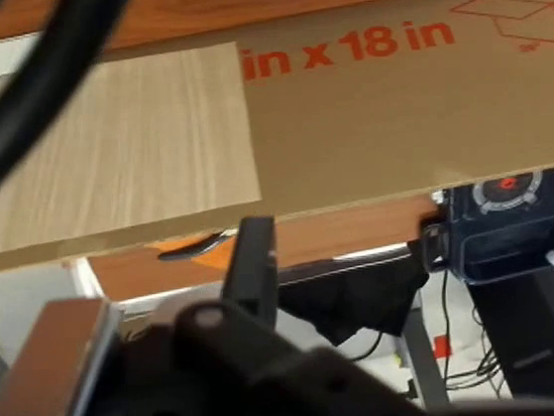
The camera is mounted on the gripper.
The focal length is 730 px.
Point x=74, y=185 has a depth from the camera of 20.1 inches.
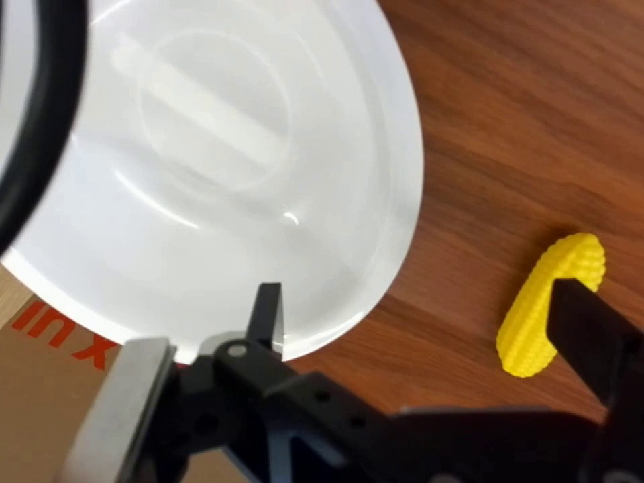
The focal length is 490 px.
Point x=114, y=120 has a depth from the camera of 9.8 inches.
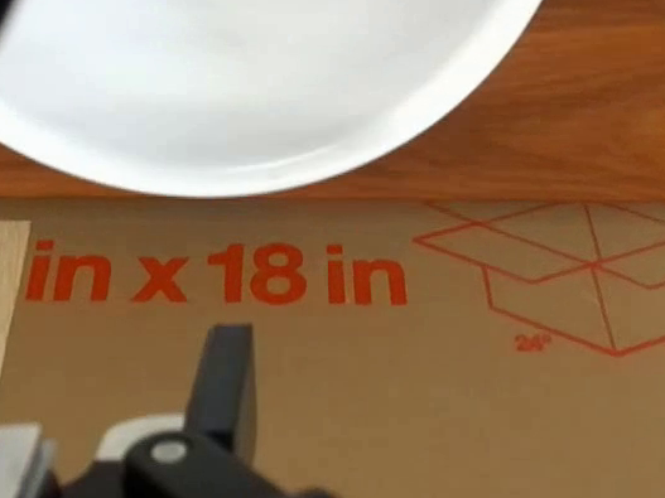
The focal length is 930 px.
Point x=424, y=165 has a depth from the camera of 15.0 inches.
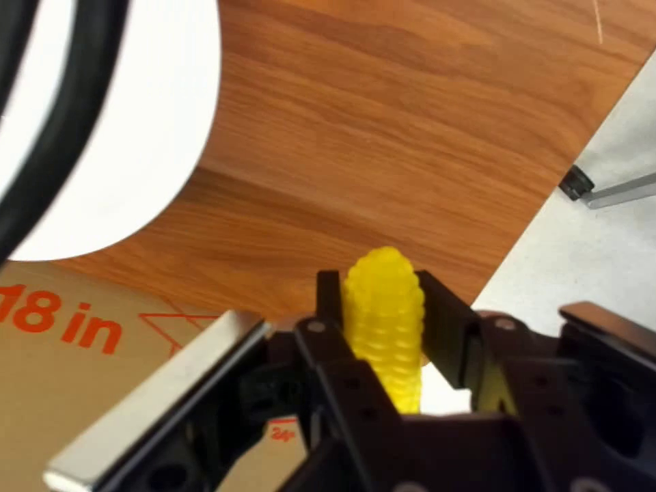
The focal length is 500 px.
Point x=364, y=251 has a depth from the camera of 12.2 inches.
